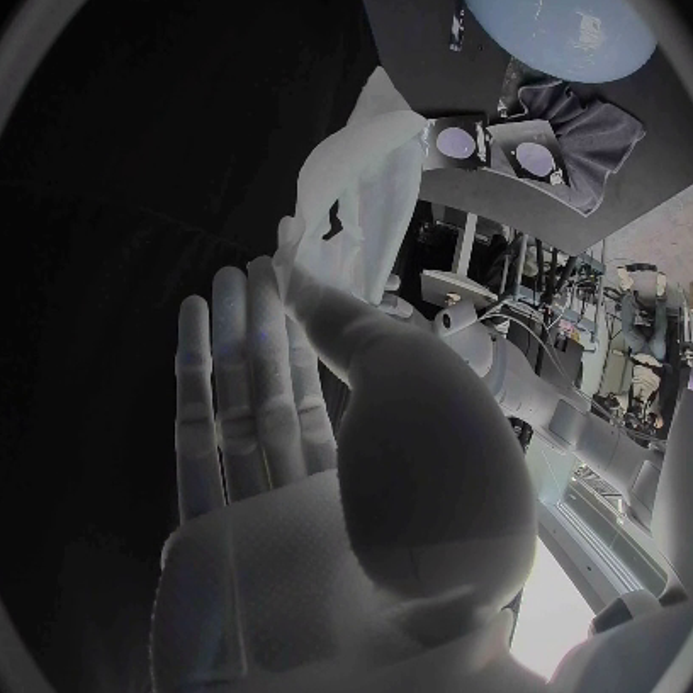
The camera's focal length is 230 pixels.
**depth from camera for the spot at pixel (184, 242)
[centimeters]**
Depth: 37.0 cm.

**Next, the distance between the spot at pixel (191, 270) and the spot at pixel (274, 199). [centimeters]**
Close to 27.6 cm.

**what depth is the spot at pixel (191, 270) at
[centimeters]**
It's about 40.4 cm away.

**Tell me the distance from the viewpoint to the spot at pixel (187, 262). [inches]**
Close to 15.4 in.

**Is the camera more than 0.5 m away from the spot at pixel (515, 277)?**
yes

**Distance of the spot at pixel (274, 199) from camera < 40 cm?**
no

